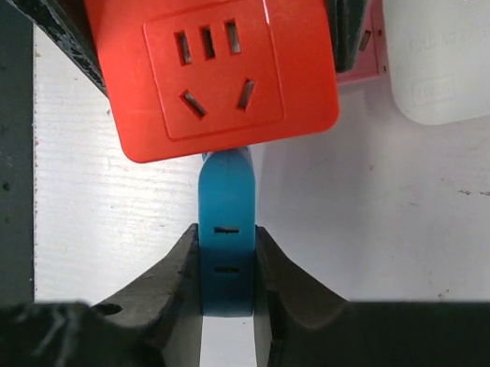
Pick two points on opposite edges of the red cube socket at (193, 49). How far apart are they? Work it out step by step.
Physical size: about 5.8 cm
Opposite edges: (100, 62), (328, 31)
Apparent size = sqrt((328 - 100)^2 + (62 - 31)^2) = 230 px
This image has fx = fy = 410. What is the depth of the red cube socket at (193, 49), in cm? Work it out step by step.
Depth = focal length * physical size / apparent size = 410 * 5.8 / 230 = 10.3 cm
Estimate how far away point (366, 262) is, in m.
0.20
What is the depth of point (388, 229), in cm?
19.3
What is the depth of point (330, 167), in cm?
19.2
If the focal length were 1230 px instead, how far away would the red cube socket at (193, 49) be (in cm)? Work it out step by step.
Depth = focal length * physical size / apparent size = 1230 * 5.8 / 230 = 31.0 cm
